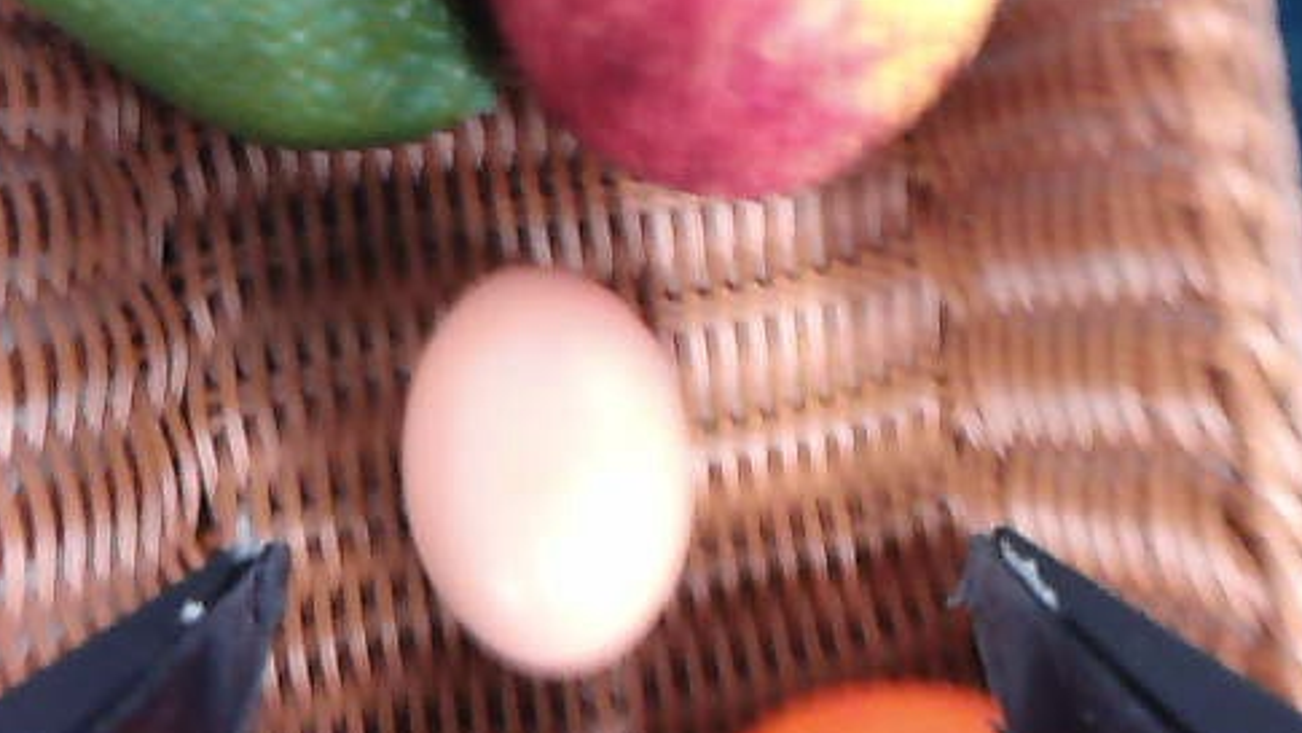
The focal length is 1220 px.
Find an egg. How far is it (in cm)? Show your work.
Location: (546, 465)
Edges: (546, 272), (546, 675)
Size in the image = 675 − 272 = 403 px
True size ≈ 5.9 cm
Depth = focal length × true size ÷ size in the image = 1220 × 5.9 ÷ 403 = 17.9 cm
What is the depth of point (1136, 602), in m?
0.184
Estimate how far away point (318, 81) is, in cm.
16.7
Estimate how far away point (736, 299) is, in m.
0.213
